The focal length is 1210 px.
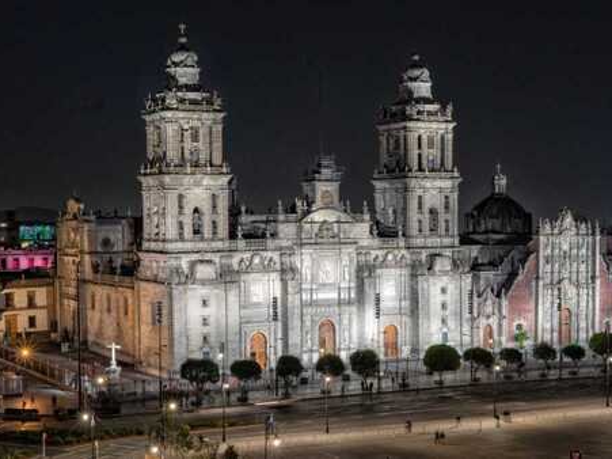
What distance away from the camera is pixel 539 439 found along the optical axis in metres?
74.8

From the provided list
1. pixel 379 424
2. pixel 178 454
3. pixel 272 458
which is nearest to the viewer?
pixel 178 454

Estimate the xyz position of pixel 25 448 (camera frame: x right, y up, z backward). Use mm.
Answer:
(-15599, -12177, -67583)

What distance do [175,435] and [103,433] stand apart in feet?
62.8

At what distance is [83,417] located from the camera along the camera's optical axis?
73.5 m

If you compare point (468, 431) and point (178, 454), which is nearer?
point (178, 454)

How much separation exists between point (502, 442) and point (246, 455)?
16368mm

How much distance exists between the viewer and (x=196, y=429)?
7613cm

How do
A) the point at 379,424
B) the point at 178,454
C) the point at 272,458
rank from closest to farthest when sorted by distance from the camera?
the point at 178,454 → the point at 272,458 → the point at 379,424

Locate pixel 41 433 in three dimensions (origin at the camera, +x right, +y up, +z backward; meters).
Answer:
(-15.57, -12.02, -71.58)

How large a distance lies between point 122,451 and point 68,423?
1168 centimetres

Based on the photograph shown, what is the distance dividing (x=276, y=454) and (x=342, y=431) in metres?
8.65

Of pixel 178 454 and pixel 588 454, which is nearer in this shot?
pixel 178 454

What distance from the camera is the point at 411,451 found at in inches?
2783

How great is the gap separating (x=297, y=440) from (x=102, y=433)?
38.6 feet

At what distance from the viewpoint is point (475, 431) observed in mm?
78132

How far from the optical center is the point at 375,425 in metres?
79.1

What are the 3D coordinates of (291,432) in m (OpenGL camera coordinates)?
(-0.94, -12.81, -76.42)

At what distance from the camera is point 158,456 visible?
5831 centimetres

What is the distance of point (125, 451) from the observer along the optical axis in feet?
226

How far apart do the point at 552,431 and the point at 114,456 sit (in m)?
28.6

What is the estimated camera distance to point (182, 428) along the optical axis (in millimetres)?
55277

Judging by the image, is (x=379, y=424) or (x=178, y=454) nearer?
(x=178, y=454)
